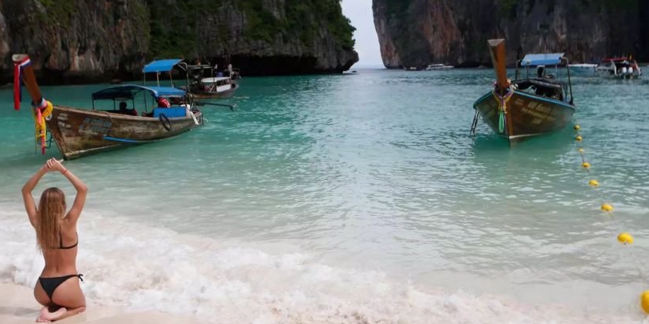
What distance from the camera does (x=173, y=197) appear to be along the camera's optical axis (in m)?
10.6

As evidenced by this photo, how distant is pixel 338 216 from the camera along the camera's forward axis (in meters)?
9.11

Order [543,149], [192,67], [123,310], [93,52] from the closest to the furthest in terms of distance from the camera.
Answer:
[123,310] < [543,149] < [192,67] < [93,52]

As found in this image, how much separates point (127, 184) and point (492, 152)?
953 cm

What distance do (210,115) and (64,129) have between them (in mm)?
13263

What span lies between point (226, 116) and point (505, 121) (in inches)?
590

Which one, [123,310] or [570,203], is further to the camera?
[570,203]

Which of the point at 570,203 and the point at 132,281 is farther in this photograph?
the point at 570,203

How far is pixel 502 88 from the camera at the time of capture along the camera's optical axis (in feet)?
51.1

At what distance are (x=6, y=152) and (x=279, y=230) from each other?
11.8 metres

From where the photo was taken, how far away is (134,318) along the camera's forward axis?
4.99 m

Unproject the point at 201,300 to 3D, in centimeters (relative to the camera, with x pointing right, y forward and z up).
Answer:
(-122, 547, -138)

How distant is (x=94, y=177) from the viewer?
12.7m

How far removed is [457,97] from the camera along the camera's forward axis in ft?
123

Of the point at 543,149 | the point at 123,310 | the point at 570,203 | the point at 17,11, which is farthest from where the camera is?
the point at 17,11

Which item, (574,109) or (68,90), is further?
(68,90)

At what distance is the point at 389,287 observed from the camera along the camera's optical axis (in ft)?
19.6

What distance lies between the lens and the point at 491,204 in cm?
971

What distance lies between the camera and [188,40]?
6794 cm

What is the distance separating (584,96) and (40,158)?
3109 centimetres

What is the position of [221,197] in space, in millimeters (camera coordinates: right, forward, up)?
(-1956, 10507, -667)

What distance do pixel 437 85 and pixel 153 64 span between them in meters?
33.8

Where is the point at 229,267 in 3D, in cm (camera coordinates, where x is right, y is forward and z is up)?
(-112, 652, -125)
